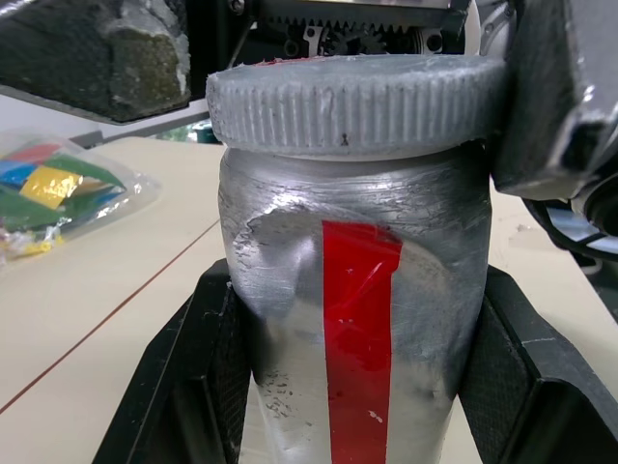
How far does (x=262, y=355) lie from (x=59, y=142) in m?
0.480

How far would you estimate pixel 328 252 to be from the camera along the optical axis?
6.0 centimetres

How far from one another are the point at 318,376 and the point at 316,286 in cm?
2.0

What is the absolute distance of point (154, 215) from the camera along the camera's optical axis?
412mm

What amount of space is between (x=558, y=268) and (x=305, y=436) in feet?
1.042

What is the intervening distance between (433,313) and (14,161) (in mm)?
440

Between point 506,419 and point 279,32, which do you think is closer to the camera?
point 506,419

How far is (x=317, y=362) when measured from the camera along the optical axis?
6.9 centimetres

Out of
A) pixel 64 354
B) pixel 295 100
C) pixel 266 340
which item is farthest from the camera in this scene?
pixel 64 354

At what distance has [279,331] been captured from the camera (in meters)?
0.070

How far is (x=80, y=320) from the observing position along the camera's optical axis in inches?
10.13

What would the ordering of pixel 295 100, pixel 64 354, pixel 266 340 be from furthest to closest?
pixel 64 354
pixel 266 340
pixel 295 100

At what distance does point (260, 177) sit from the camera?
61 mm

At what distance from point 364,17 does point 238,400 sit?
84 mm

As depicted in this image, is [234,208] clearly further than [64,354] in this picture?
No

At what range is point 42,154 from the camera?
393 mm

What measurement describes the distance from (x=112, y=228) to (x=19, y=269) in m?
0.086

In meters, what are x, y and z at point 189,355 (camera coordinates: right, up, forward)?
(-0.019, -0.020, 0.062)

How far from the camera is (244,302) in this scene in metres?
0.073

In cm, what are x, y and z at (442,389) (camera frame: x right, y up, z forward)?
(2.6, -3.0, 7.4)

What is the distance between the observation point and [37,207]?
1.104 ft

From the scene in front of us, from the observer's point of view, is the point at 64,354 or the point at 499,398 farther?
the point at 64,354

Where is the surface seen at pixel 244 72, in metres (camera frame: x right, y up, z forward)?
(-0.010, 0.025, 0.060)
